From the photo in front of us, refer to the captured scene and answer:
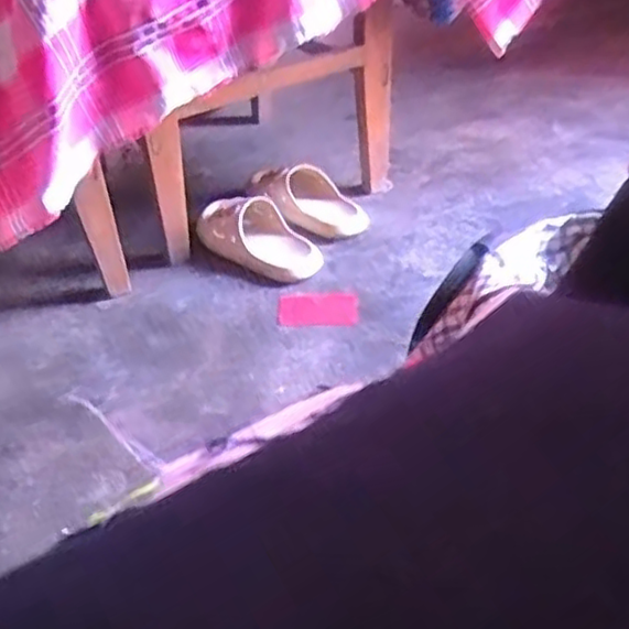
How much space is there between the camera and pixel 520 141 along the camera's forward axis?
1330 millimetres

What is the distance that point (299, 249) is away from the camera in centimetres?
106.2

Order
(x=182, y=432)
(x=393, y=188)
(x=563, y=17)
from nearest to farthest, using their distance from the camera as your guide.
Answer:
(x=182, y=432), (x=393, y=188), (x=563, y=17)

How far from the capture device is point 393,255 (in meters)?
1.091

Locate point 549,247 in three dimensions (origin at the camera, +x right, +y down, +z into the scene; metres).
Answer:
(0.243, -0.069, 0.798)

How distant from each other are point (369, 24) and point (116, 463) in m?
0.676

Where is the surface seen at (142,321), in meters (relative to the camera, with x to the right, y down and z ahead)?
(-0.228, 0.009, 1.003)

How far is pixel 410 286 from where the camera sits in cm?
103.9

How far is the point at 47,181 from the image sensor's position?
2.640 ft

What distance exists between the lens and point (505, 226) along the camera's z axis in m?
1.121

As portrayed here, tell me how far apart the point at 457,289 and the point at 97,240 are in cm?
49.3

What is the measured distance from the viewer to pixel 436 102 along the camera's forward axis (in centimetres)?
146.3

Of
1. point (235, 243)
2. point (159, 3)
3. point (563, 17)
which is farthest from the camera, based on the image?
point (563, 17)

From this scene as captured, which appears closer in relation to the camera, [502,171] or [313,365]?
[313,365]

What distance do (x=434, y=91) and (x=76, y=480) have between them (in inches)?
41.03

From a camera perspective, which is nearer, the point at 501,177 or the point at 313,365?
the point at 313,365

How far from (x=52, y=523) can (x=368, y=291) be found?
1.609ft

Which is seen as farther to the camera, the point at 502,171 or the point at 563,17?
the point at 563,17

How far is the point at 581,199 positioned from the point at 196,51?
25.40 inches

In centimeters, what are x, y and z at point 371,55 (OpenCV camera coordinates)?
(8.0, -36.4, 107.6)

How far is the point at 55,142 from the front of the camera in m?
0.783

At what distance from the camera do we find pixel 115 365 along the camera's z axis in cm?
94.3

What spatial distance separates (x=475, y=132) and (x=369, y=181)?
270mm
